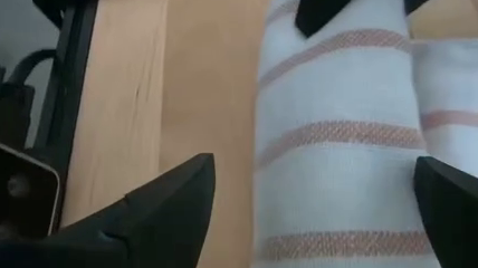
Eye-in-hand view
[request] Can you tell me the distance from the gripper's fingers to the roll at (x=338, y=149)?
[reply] That's about 0.8 cm.
